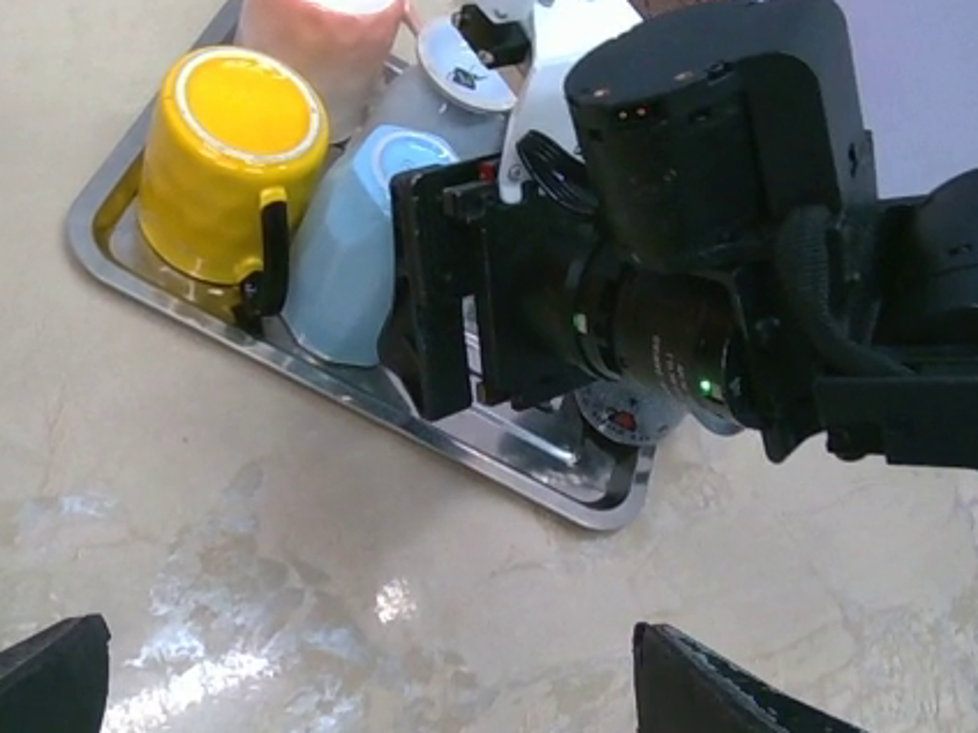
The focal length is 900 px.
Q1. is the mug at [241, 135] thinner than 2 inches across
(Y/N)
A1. N.

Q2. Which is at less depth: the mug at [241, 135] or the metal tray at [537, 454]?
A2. mug

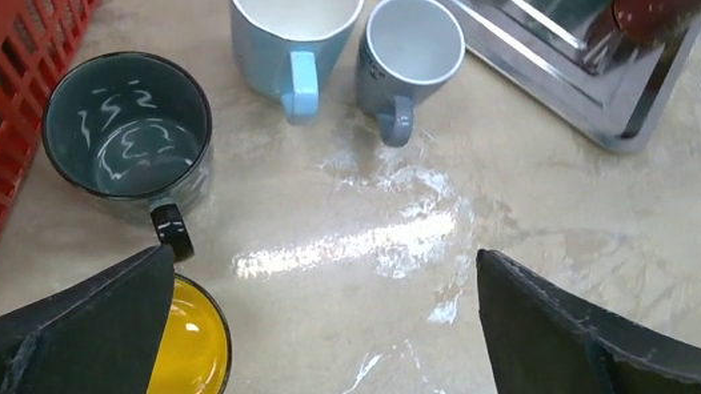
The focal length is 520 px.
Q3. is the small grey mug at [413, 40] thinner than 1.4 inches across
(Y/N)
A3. N.

